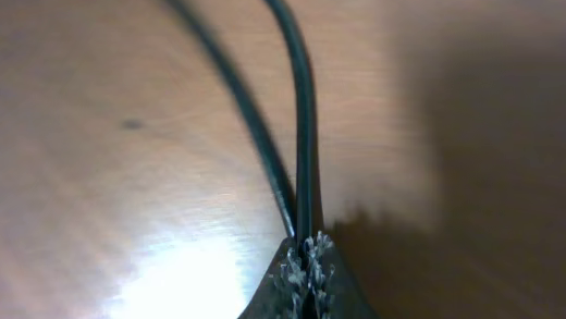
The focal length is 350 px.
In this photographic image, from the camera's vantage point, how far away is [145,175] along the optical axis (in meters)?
0.12

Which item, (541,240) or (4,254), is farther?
(4,254)

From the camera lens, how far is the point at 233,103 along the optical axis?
0.12 metres

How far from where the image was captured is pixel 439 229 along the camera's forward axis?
0.328 feet

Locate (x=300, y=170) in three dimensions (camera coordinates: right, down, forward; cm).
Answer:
(0.6, 0.3, 10.8)

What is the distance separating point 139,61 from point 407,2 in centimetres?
9.3

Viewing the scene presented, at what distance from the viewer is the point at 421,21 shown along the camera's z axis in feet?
0.37

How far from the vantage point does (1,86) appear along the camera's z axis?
0.13m

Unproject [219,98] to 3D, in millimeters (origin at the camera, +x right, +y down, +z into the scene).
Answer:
(-21, -20, 117)

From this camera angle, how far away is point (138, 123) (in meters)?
0.12

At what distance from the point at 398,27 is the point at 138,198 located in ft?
0.33

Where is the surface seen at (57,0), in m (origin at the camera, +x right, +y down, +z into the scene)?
(-0.084, -0.059, 0.133)

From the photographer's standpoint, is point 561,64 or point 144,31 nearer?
point 561,64

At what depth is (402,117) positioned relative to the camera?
0.11 m

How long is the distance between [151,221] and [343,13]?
92 mm

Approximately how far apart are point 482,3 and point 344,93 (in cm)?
5.5

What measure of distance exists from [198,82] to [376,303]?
0.09 meters

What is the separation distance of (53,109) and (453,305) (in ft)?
0.47

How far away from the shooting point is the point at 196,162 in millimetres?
114

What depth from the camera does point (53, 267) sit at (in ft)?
0.38

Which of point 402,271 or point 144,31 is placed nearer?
point 402,271
